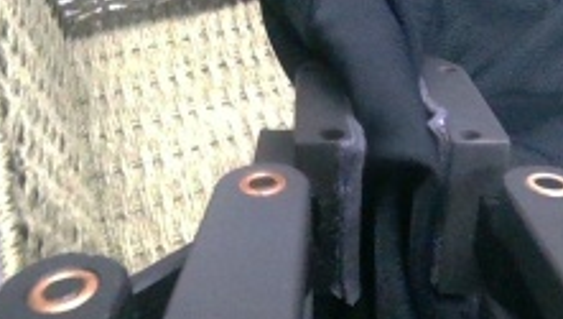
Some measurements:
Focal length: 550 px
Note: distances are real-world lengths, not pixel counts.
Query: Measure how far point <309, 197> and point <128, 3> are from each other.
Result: ~323 millimetres
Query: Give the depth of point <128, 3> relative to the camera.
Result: Depth: 366 millimetres.
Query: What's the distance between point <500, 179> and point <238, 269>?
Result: Roughly 44 millimetres.
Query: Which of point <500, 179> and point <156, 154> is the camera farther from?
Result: I'd go with point <156, 154>.
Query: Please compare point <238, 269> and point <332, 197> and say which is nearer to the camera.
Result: Point <238, 269> is closer.
